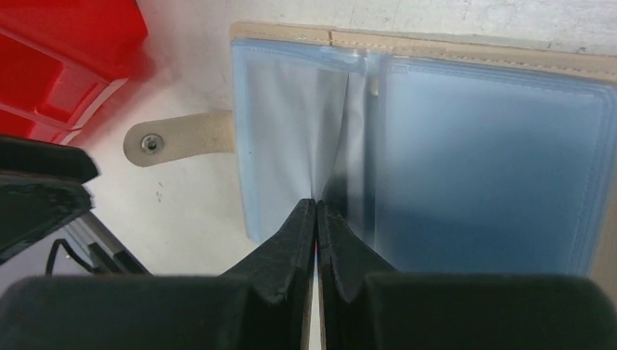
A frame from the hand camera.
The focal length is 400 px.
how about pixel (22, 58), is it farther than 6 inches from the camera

Yes

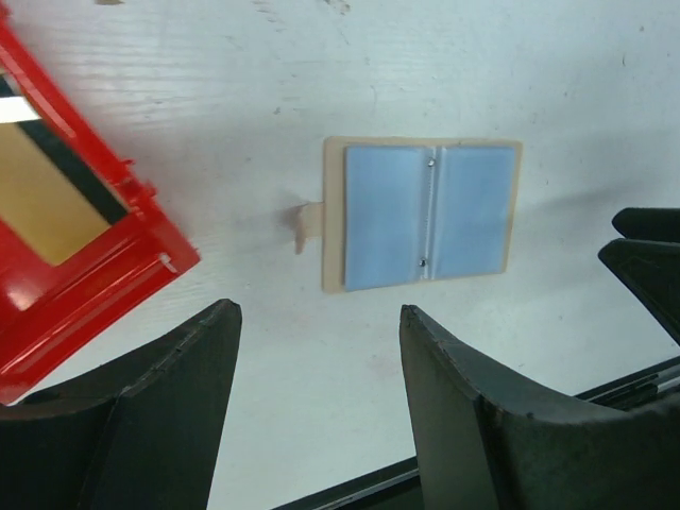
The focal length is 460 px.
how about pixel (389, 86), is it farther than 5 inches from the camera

Yes

